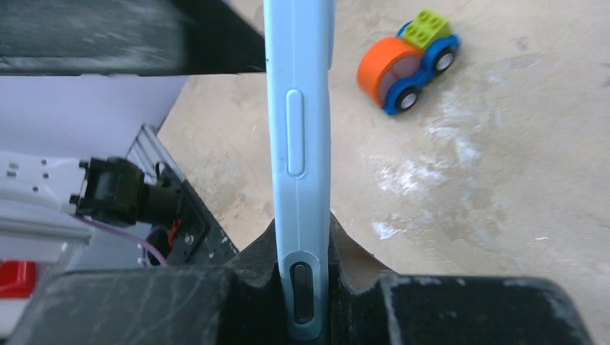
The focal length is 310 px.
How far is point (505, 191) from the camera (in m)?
0.246
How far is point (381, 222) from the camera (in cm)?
30.2
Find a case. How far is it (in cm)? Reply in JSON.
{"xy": [298, 129], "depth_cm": 6.3}
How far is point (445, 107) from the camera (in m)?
0.295
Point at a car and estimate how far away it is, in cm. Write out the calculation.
Position in the image: (406, 68)
Edge pixels: (388, 37), (430, 80)
Size in the image = √((430 - 388)² + (80 - 37)²) = 60 px
Actual size ≈ 5.9 cm
Depth = focal length × actual size / size in the image = 310 × 5.9 / 60 = 30.5 cm
